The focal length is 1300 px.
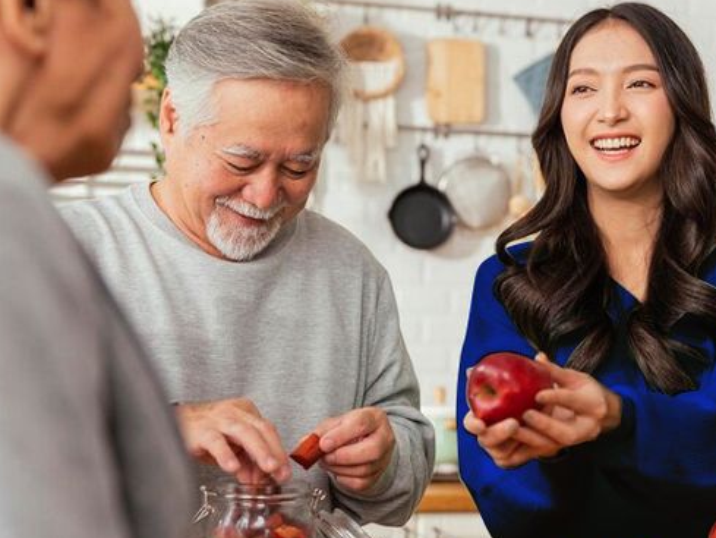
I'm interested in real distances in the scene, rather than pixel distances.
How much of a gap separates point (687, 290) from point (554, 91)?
42 centimetres

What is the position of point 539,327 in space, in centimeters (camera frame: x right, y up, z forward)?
(29, -9, 209)

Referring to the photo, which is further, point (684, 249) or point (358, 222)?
point (358, 222)

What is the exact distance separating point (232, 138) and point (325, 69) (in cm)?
18

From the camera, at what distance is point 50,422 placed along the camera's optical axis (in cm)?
55

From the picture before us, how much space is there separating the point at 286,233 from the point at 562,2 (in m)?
2.83

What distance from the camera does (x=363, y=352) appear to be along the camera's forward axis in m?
2.13

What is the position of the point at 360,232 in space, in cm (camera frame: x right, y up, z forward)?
(1, 12, 441)

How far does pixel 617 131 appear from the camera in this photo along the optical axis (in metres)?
2.06

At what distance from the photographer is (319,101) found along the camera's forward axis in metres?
1.95

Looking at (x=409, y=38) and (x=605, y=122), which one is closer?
(x=605, y=122)

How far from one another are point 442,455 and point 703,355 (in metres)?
1.98

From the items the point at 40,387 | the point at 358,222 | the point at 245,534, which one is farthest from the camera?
the point at 358,222

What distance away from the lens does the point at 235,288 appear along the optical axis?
2021 mm

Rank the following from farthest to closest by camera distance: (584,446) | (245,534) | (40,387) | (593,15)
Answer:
1. (593,15)
2. (584,446)
3. (245,534)
4. (40,387)

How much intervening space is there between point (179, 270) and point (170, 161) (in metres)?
0.17

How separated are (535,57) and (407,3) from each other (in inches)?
19.8

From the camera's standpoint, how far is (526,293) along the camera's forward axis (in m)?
2.11

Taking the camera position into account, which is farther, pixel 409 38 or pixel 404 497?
pixel 409 38

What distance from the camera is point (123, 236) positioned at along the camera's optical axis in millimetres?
1999

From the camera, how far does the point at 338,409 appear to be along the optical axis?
6.75ft

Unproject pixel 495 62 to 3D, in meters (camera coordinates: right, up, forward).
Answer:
(0.49, 0.74, 4.61)

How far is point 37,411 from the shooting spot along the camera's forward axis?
0.55m
